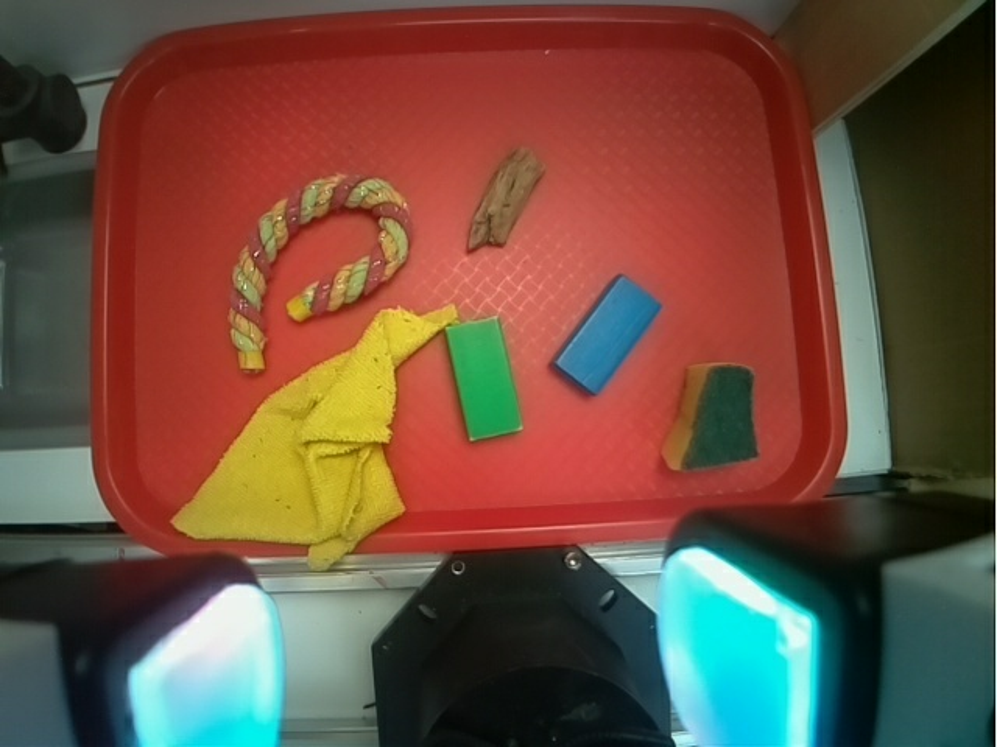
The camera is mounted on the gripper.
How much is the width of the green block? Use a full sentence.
The physical width of the green block comes out to 0.029 meters.
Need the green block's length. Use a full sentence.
End to end, the green block spans about 0.060 meters.
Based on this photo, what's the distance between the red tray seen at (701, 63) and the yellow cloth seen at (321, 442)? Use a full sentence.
The yellow cloth lies at a distance from the red tray of about 0.307 meters.
